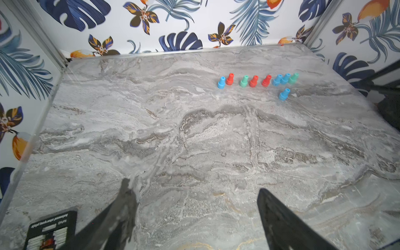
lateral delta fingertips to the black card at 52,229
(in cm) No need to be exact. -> left: 26 centimetres
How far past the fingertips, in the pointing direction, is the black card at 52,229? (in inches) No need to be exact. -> ~3 inches
